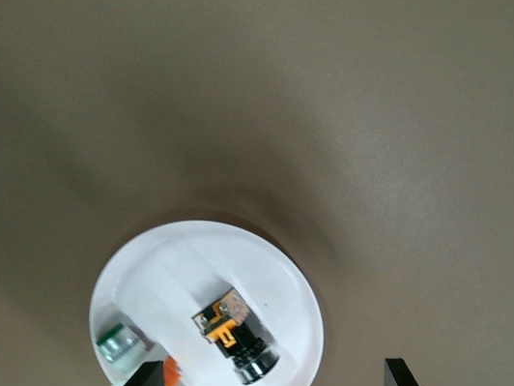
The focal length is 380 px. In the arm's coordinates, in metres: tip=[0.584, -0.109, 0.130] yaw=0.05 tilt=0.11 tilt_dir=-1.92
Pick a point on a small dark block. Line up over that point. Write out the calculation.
Small dark block: pixel (236, 336)
Going straight down, the gripper lands at: (290, 270)
Gap right in the image ≈ -0.038 m
Gap up in the image ≈ -0.040 m
Image right, in the arm's axes = (cos(yaw), sin(yaw)) = (cos(0.05), sin(0.05)) = (0.999, 0.050)
Image up, in the arm's axes = (-sin(yaw), cos(yaw)) = (-0.050, 0.999)
Move = gap right × image right + gap up × image up = -0.038 × (0.999, 0.050) + (-0.040) × (-0.050, 0.999) = (-0.036, -0.042) m
Target = tip + move = (0.584, -0.109) + (-0.036, -0.042) = (0.548, -0.151) m
Distance to move = √((-0.036)² + (-0.042)²) = 0.055 m
Lined up to begin with (within 0.02 m)? 0.055 ≥ 0.02, so no
